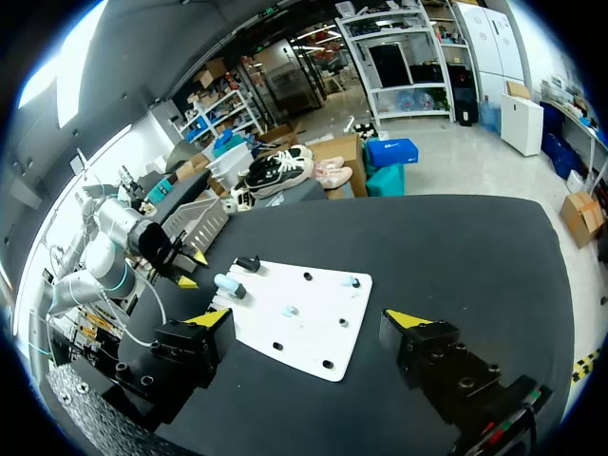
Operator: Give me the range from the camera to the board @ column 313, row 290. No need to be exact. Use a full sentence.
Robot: In camera coordinates, the board @ column 313, row 290 has a depth of 30 cm.
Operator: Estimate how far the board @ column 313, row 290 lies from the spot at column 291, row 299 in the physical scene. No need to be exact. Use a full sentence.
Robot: Going straight from the spot at column 291, row 299 to the board @ column 313, row 290 covers 4 cm.
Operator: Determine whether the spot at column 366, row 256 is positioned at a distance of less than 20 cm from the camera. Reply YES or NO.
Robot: NO
